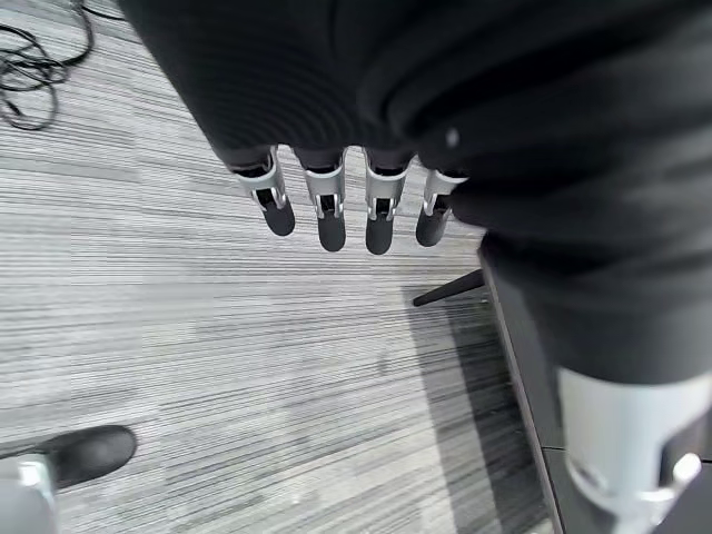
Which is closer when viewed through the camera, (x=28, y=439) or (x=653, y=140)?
(x=653, y=140)

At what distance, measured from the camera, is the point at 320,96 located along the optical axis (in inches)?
2.62

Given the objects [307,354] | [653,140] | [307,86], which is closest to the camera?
[653,140]

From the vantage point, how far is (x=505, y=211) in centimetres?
6.1

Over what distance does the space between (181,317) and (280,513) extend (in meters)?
0.37

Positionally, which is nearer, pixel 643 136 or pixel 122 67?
pixel 643 136

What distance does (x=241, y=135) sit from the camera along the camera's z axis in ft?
0.27

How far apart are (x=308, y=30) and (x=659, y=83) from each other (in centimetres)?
4.9

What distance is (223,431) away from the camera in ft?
1.87

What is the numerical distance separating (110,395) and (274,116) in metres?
0.60

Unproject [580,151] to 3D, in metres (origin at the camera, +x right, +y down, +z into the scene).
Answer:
(0.030, -0.019, 0.049)

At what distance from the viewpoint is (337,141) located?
0.08m

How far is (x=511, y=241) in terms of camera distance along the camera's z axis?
0.214ft

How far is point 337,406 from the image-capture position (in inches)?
26.69

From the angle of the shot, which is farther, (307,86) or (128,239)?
(128,239)

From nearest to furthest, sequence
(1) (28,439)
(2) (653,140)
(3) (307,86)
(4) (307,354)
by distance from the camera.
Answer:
(2) (653,140)
(3) (307,86)
(1) (28,439)
(4) (307,354)

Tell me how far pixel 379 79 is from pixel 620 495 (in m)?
0.10

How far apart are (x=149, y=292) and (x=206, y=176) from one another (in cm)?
23.2

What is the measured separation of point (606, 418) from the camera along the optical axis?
2.65 inches

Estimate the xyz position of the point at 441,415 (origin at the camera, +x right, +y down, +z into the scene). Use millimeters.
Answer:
(180, 304, 816)

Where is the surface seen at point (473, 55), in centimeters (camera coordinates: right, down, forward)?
(1.5, -3.3, 4.9)

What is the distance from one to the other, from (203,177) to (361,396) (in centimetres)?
52.0

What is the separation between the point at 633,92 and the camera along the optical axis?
43mm
